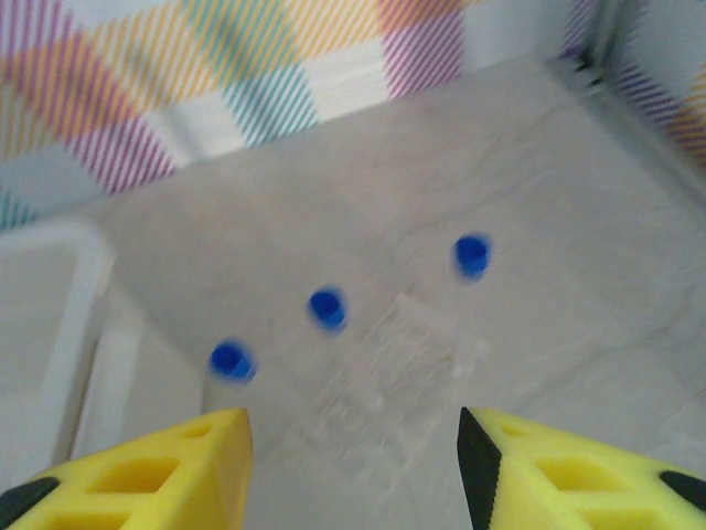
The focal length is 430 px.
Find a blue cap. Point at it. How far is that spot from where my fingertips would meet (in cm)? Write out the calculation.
Where the fingertips would meet: at (354, 430), depth ≈ 9.3 cm
Blue cap: at (327, 308), depth ≈ 19.1 cm
Forward = object depth - fingertip depth = 19.1 - 9.3 = 9.8 cm
Right of the fingertips ≈ -1.1 cm
Down from the fingertips ≈ -1.7 cm
Total distance = √(forward² + right² + down²) = √(9.8² + (-1.1)² + (-1.7)²) = 10.0 cm
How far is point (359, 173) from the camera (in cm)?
45.0
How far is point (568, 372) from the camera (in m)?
0.309
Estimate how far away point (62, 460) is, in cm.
16.4
